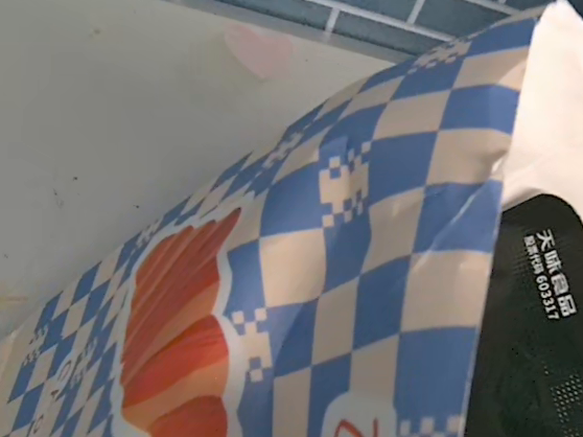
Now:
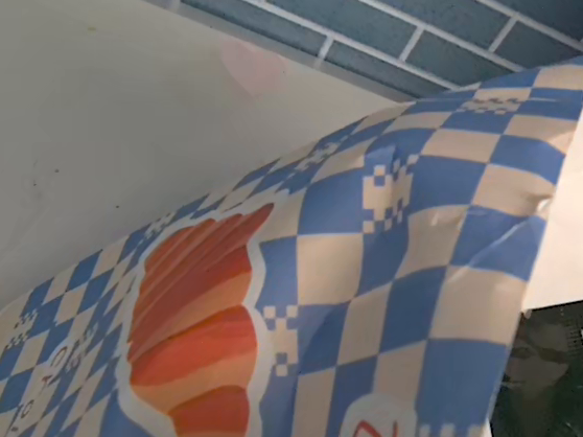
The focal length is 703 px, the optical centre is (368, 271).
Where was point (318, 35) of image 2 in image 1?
[323, 7]
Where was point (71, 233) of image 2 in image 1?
[90, 239]
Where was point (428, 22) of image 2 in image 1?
out of view
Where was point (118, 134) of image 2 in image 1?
[133, 134]
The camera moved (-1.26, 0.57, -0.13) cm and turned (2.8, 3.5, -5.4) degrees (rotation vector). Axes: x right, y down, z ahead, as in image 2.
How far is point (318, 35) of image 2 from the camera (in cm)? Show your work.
In image 1: (323, 7)
Lens distortion: small, but non-square pixels can throw off triangulation
Estimated depth ~ 57.7 cm
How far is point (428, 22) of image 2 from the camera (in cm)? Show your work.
In image 1: out of view, so can't triangulate
Estimated depth ~ 56.5 cm
